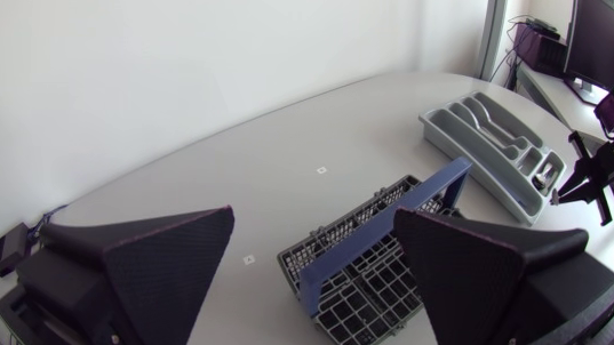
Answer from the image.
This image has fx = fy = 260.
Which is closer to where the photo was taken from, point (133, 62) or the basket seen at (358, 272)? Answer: basket seen at (358, 272)
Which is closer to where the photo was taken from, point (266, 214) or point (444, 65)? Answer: point (266, 214)
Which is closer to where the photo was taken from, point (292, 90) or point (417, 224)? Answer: point (417, 224)
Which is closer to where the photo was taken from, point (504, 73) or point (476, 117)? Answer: point (476, 117)
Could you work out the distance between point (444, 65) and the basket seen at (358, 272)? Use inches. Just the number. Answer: 43.3
